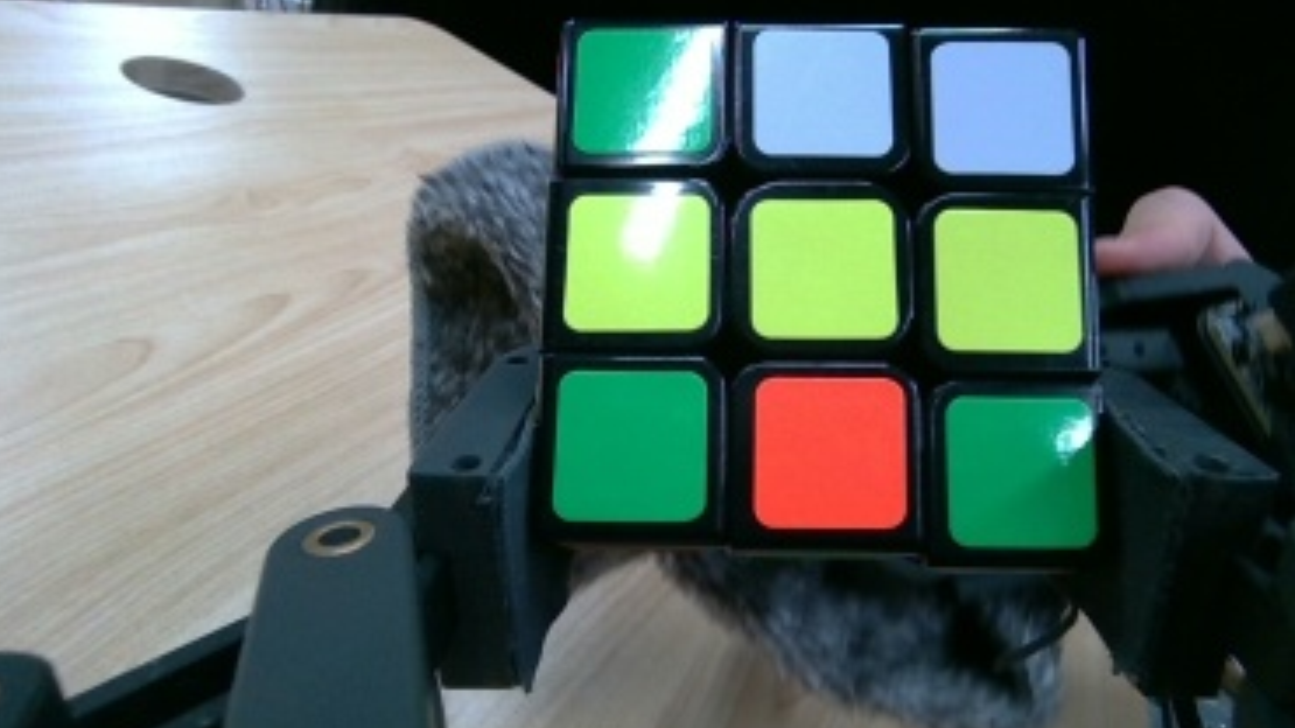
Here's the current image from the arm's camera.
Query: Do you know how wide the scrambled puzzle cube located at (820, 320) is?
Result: 2.4 in
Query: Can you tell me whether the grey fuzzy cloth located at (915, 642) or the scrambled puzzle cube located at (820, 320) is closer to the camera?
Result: the scrambled puzzle cube
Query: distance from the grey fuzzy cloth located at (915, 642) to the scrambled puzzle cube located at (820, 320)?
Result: 3.9 in
